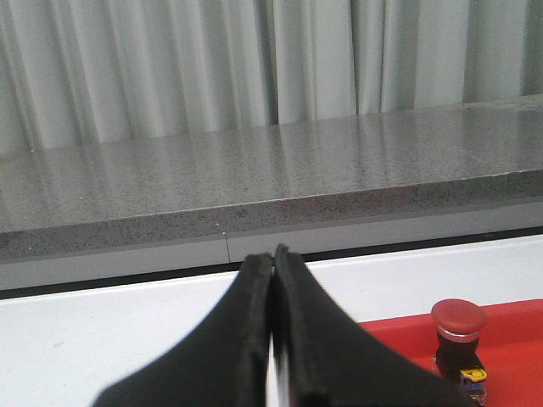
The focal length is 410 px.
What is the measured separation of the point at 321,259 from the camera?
59.2 cm

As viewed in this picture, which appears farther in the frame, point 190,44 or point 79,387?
point 190,44

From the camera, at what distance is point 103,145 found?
1064 millimetres

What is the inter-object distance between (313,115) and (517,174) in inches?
22.89

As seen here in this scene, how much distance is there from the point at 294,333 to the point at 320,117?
101.3 centimetres

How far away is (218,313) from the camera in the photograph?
0.086 m

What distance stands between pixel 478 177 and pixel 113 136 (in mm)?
882

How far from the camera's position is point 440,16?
3.221 feet

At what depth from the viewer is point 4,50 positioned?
1.010 m

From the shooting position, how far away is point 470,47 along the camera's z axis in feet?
3.315

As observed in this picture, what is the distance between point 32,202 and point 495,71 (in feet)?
3.356

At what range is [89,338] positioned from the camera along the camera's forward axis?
0.470 m

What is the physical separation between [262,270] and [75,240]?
522mm

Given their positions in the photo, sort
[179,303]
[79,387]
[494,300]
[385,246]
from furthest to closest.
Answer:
[385,246], [179,303], [494,300], [79,387]

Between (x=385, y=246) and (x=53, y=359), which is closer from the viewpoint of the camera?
(x=53, y=359)

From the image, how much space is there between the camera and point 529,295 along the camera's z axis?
45.5cm

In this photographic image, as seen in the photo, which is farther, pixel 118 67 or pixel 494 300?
pixel 118 67

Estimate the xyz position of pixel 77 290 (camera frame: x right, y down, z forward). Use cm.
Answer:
(-26.9, 14.6, 58.0)

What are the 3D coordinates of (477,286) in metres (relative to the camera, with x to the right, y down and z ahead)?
(0.236, 0.117, 0.482)

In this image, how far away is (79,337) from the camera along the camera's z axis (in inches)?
18.66

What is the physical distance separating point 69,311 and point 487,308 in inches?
18.85

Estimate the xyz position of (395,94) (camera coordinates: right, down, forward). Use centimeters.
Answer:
(31.3, -22.8, 105.6)

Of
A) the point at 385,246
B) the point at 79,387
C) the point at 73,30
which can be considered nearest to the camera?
the point at 79,387
